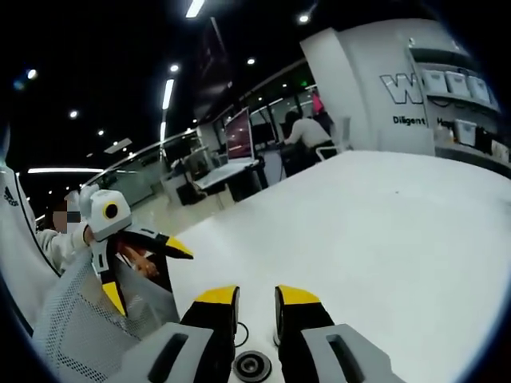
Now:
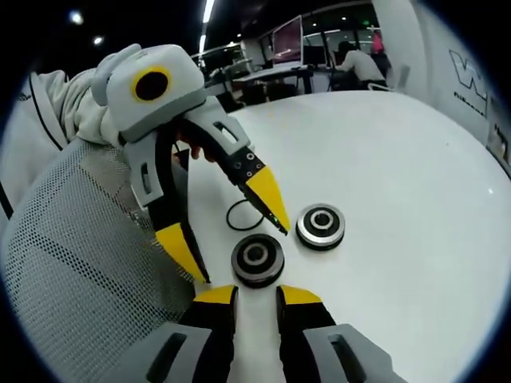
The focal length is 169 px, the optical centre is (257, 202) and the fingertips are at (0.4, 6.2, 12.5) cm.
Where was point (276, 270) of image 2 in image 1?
[266, 372]
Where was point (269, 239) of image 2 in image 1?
[257, 354]
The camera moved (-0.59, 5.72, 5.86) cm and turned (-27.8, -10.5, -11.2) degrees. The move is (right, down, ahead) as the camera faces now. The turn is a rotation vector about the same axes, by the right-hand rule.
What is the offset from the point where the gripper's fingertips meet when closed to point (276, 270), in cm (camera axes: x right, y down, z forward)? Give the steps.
Match in image 1: (266, 372)
Lens distortion: too large to triangulate
Depth ≈ 11.8 cm
Right of the camera ≈ 1.4 cm
Down from the camera ≈ 5.1 cm
From the fingertips = (right, down, depth) − fingertips = (1.4, 5.1, 11.8) − (0.4, 6.2, 12.5) = (1.0, -1.1, -0.7) cm
If I closed now, would that point be between the fingertips? maybe
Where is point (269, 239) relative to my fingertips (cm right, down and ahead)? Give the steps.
Match in image 1: (257, 354)
Lens distortion: too large to triangulate
Depth ≈ 13.5 cm
Right of the camera = (x − centre x) × depth ÷ focal length = (269 − 257) × 13.5 ÷ 169 = 1.0 cm
Down from the camera = (y − centre y) × depth ÷ focal length = (239 − 202) × 13.5 ÷ 169 = 3.0 cm
From the fingertips = (right, down, depth) − fingertips = (1.0, 3.0, 13.5) − (0.4, 6.2, 12.5) = (0.6, -3.2, 1.0) cm
If I closed now, would that point be between the fingertips? no
